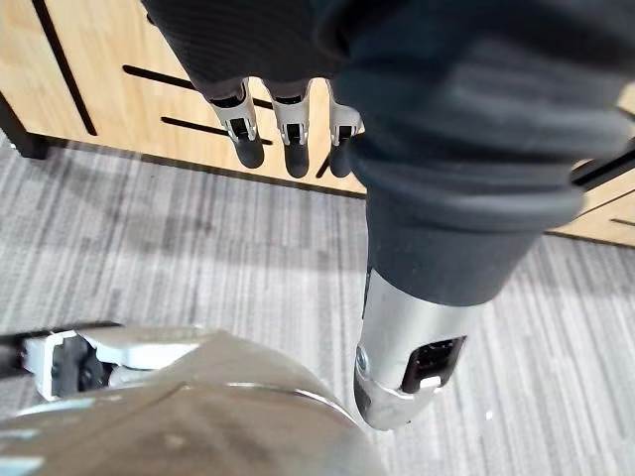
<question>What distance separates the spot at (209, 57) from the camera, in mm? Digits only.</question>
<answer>78</answer>
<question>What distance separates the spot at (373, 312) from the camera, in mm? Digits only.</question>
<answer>86</answer>
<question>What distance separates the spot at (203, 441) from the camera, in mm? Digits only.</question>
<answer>91</answer>
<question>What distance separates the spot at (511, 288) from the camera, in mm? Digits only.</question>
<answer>882</answer>
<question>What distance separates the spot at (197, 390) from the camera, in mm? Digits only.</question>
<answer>114</answer>
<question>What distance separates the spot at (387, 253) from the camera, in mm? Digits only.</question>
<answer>73</answer>
